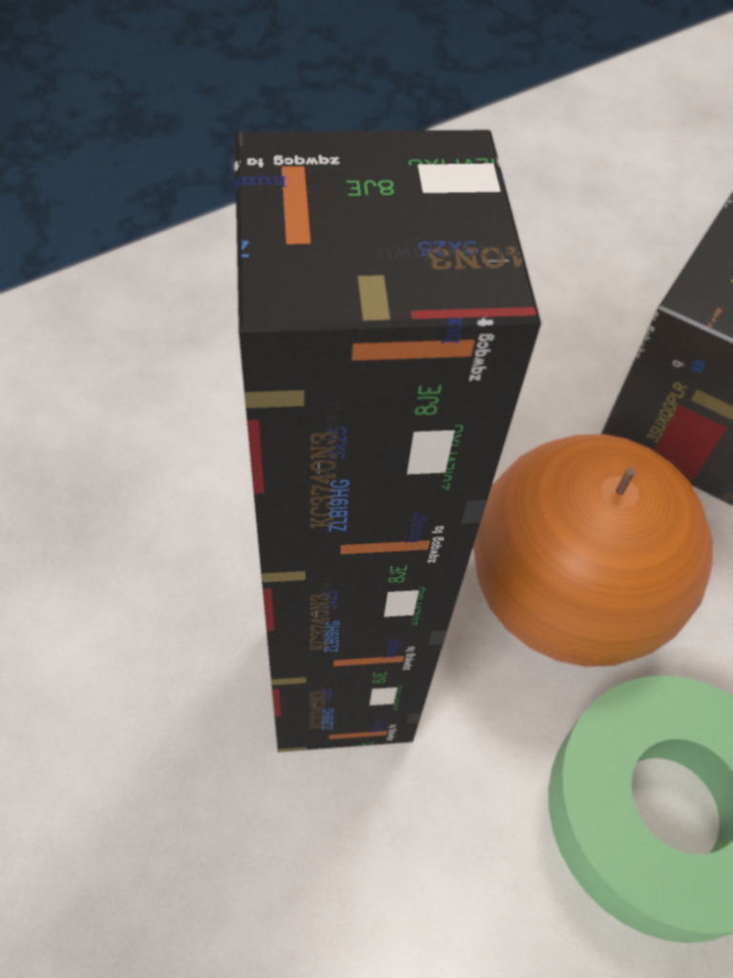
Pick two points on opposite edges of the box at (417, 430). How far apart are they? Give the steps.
Physical size ≈ 4.1 cm
Edge pixels: (248, 443), (510, 424)
Size in the image = sqrt((510 - 248)^2 + (443 - 424)^2) = 263 px
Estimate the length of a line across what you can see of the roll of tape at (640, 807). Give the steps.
Physical size ≈ 6.9 cm
Edge pixels: (640, 678), (640, 931)
Size in the image = 931 - 678 = 253 px
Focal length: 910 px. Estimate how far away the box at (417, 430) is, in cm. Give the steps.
Distance from the camera = focal length * physical size / size in the image = 910 * 4.1 / 263 = 14.2 cm
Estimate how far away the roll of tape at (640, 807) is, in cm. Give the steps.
Distance from the camera = focal length * physical size / size in the image = 910 * 6.9 / 253 = 24.8 cm
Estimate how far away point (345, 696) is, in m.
0.242
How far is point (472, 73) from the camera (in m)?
1.870
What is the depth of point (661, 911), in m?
0.241
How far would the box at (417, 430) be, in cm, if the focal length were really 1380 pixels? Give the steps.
Distance from the camera = focal length * physical size / size in the image = 1380 * 4.1 / 263 = 21.5 cm
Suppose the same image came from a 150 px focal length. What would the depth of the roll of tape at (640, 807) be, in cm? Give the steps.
Distance from the camera = focal length * physical size / size in the image = 150 * 6.9 / 253 = 4.1 cm
